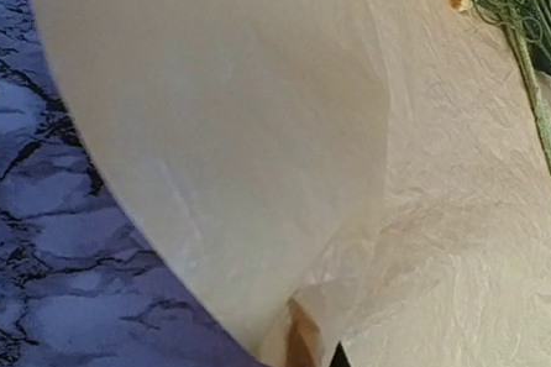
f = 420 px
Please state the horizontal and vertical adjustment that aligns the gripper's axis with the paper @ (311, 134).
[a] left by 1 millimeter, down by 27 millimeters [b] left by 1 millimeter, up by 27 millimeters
[b]
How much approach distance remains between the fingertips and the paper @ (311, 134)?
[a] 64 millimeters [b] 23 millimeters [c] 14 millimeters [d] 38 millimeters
[a]
